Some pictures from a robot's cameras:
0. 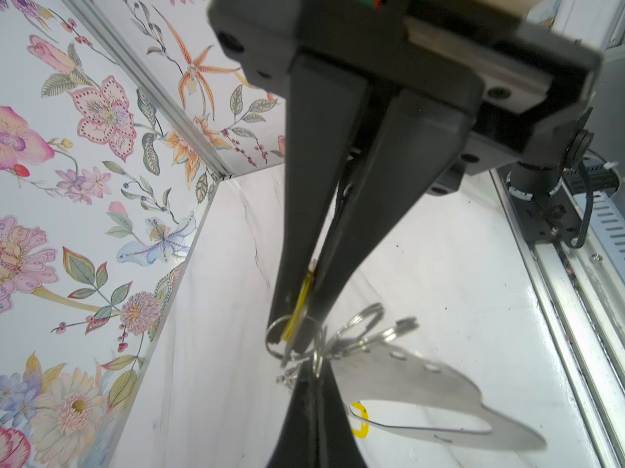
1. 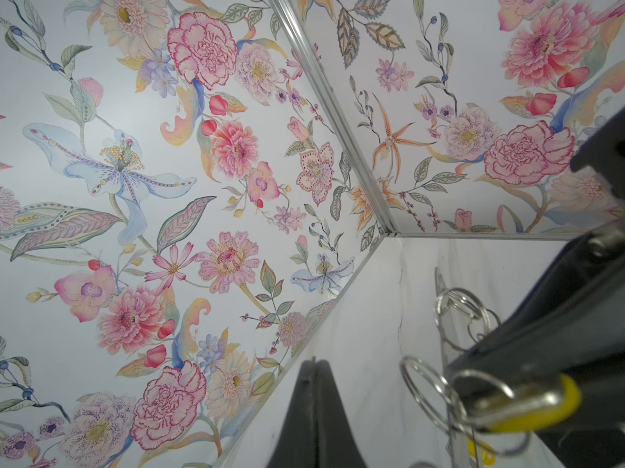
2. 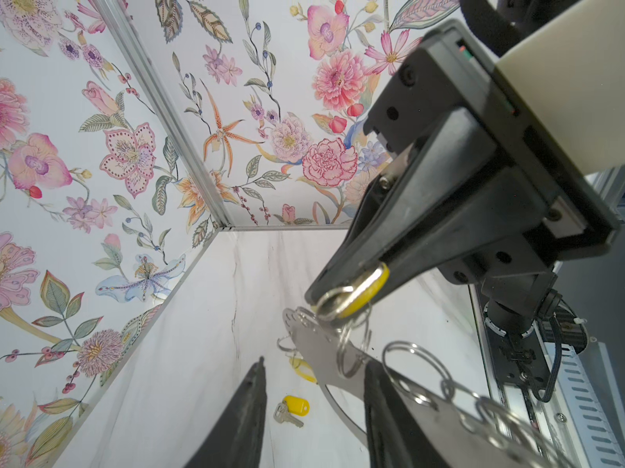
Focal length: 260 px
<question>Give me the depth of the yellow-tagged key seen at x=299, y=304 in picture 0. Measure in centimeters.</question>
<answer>About 7.8 cm from the camera.</answer>
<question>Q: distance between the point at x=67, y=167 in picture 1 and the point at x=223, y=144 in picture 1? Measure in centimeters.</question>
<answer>My estimate is 29.0 cm.</answer>
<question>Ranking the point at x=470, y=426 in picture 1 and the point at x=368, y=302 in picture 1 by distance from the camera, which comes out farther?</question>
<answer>The point at x=368, y=302 in picture 1 is the more distant one.</answer>
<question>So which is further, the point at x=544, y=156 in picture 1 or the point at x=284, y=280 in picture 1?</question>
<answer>The farther one is the point at x=284, y=280 in picture 1.</answer>
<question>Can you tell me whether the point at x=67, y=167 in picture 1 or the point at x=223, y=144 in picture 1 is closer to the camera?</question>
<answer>It looks like the point at x=67, y=167 in picture 1 is nearer.</answer>
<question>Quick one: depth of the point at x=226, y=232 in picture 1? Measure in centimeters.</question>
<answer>Close to 64.4 cm.</answer>
